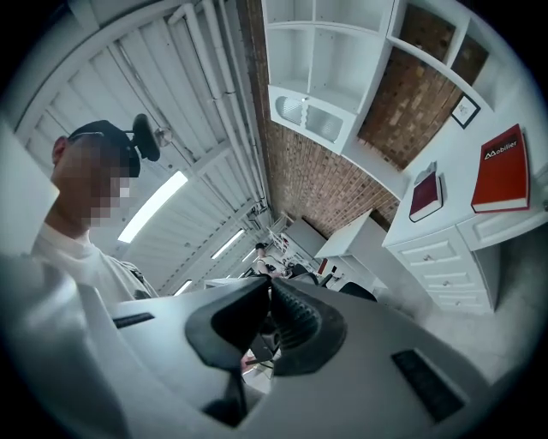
> Judge whether the spot at x=265, y=179 lies more than 5 ft away from the camera. (yes/no)
Yes
> What's the camera's distance to the spot at x=185, y=253? In feet, please. Reply in plain English.
9.6 ft or so.
> depth from camera for the spot at x=286, y=214
In feet, please. Reply in plain English.
I'd estimate 11.9 ft.
